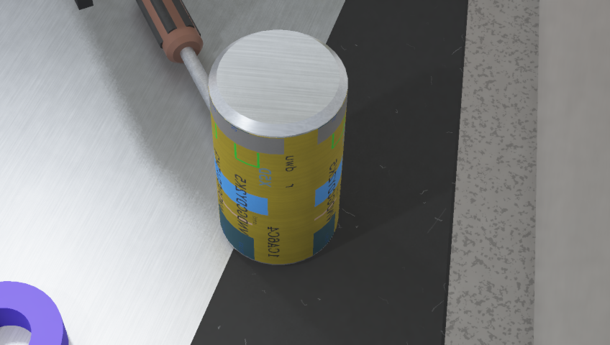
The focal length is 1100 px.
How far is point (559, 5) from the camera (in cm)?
164.4
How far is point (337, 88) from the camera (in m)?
0.513
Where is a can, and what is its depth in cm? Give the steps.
Position in the image: (278, 144)
Opposite edges: (214, 147), (343, 147)
Size in pixels = 343 - 214 = 129 px
Actual size ~ 6.4 cm
Depth = focal length * actual size / size in pixels = 1100 * 6.4 / 129 = 54.6 cm
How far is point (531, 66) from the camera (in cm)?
179.6
